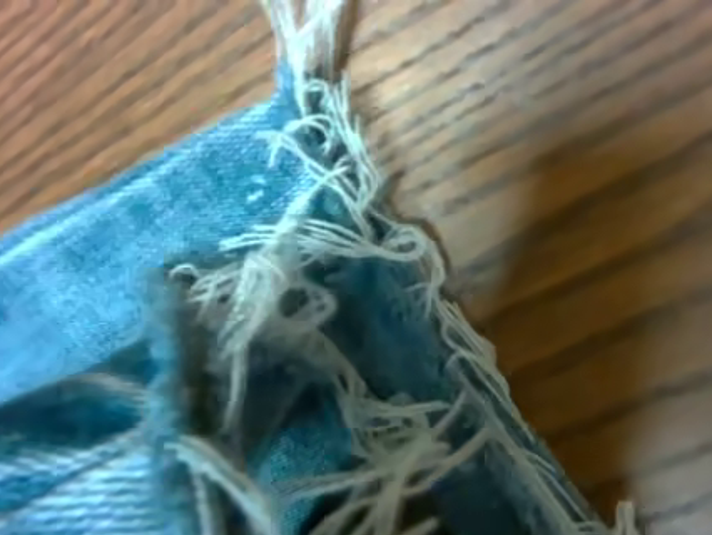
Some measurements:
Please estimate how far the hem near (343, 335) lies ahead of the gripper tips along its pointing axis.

The forward offset of the hem near (343, 335) from the gripper's fingertips along the gripper's axis is 0.3 inches.

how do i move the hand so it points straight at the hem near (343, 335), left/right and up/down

Lining the jaws up with the hem near (343, 335) requires a translation of 0.2 inches left and 1.1 inches up.

